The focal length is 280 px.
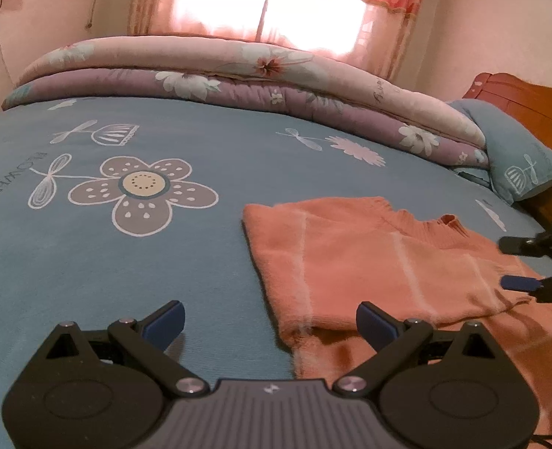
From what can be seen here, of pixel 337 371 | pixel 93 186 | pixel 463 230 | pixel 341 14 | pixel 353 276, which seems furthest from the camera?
pixel 341 14

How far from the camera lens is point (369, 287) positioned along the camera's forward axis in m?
0.203

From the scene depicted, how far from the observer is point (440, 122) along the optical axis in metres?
0.764

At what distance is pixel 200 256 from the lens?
0.725ft

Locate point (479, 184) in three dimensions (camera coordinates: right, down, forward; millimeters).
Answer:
(746, -156, 804)

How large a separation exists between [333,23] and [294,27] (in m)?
0.322

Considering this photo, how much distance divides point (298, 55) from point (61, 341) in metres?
0.800

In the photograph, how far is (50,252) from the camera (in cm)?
17.4

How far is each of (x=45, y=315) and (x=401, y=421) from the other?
0.206 m

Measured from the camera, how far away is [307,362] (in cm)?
14.6

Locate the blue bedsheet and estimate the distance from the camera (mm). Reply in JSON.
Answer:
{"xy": [126, 256], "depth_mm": 198}

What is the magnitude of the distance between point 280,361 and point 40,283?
187 millimetres

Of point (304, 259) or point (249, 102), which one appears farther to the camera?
point (249, 102)

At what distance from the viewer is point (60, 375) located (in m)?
0.047

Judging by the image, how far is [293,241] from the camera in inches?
9.19

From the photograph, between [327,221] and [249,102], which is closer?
[327,221]

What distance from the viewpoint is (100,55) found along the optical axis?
22.98 inches

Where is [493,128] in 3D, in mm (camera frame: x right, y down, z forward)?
(867, -400, 797)
